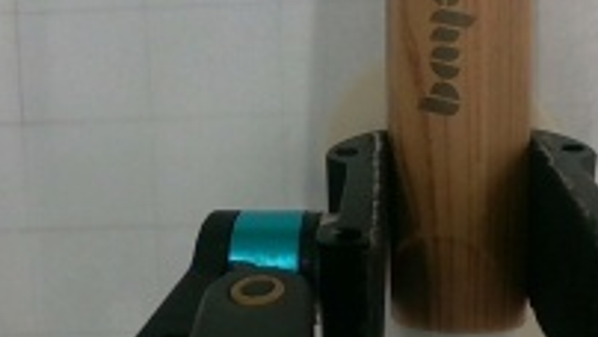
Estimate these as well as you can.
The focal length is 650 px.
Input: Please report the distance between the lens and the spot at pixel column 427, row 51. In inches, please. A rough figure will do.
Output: ~3 inches
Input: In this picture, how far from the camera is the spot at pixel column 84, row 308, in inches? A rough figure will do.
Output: ~5 inches
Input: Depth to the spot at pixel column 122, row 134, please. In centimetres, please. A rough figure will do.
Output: ~12 centimetres
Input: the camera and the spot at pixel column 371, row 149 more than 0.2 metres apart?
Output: no
